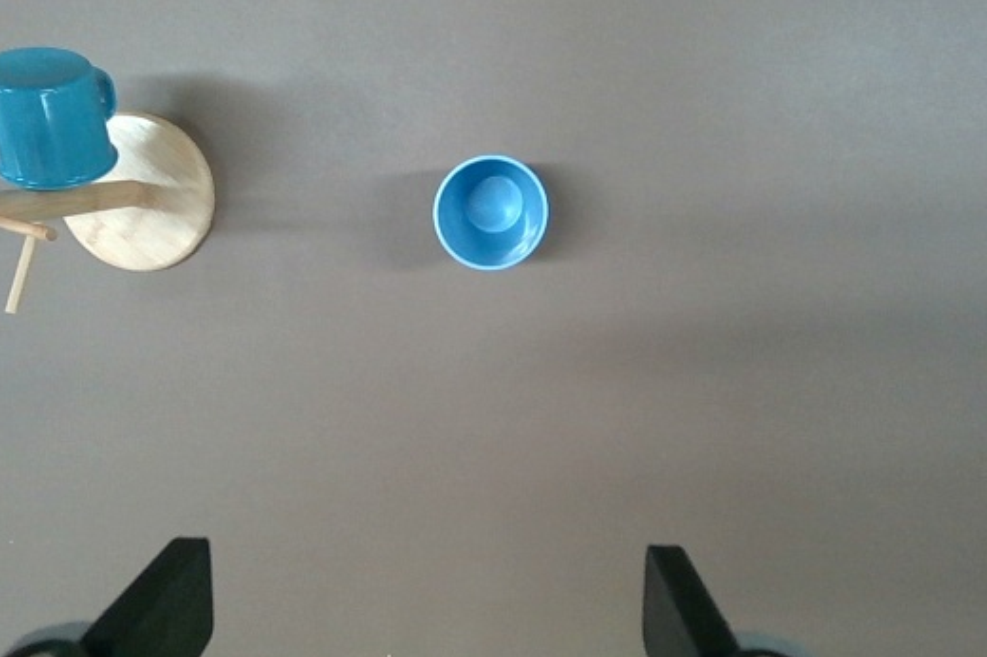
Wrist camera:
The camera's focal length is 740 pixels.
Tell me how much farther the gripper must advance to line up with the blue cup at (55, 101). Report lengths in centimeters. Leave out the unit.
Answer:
30.7
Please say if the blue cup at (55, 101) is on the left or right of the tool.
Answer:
left
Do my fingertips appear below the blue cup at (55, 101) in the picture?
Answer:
yes
